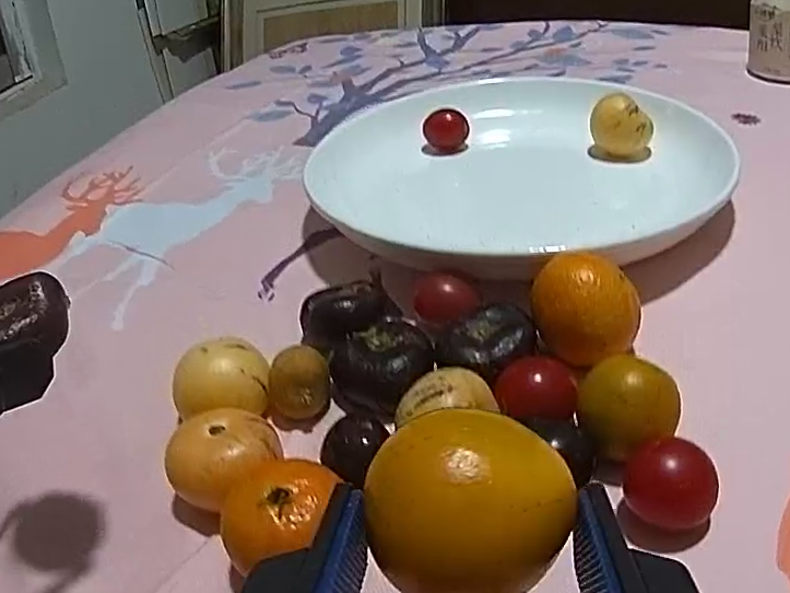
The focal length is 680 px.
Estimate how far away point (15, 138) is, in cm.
120.7
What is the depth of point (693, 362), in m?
0.28
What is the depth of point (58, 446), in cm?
26.2
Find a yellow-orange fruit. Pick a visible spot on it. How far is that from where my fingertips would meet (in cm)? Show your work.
Where the fingertips would meet: at (479, 518), depth ≈ 12.9 cm
Yellow-orange fruit: at (471, 509), depth ≈ 10.8 cm
Ahead = object depth - fingertip depth = 10.8 - 12.9 = -2.1 cm
Right of the fingertips ≈ -0.1 cm
Down from the fingertips ≈ -0.7 cm
Total distance = sqrt(ahead^2 + right^2 + down^2) = sqrt((-2.1)^2 + (-0.1)^2 + (-0.7)^2) = 2.2 cm
